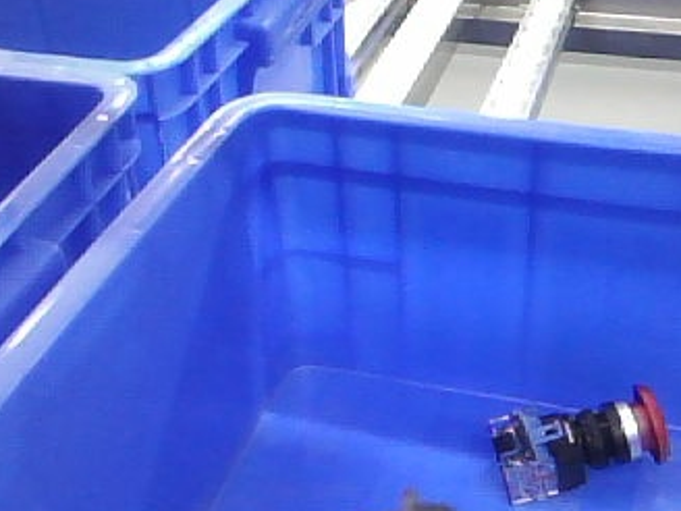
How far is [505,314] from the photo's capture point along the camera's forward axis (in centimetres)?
50.0

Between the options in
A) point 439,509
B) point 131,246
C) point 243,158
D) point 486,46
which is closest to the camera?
point 439,509

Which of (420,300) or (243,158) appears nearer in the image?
(243,158)

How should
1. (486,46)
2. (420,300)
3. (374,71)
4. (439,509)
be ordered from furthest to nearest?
(486,46), (374,71), (420,300), (439,509)

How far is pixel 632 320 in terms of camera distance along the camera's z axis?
1.568ft

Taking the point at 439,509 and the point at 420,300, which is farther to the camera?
the point at 420,300

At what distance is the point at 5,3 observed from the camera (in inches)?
35.14

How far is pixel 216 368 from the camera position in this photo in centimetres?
47.5

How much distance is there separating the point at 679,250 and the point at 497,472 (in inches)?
5.47

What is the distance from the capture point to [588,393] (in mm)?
511

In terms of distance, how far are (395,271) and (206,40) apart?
0.161m

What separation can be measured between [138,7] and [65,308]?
543mm

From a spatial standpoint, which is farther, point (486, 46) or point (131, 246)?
point (486, 46)

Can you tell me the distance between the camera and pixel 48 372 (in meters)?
0.343

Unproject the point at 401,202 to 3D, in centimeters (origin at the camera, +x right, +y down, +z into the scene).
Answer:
(2.9, -2.5, 48.2)

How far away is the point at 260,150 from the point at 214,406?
12.1 centimetres

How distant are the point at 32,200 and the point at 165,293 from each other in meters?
0.064

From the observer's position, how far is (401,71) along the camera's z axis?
861 millimetres

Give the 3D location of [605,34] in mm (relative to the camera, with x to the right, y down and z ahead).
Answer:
(275, -229, 1068)

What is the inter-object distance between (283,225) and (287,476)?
0.406 feet

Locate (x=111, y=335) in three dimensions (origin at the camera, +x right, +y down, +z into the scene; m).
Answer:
(-0.084, 0.030, 0.379)

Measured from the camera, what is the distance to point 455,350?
1.716ft

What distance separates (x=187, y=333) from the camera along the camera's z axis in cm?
44.1
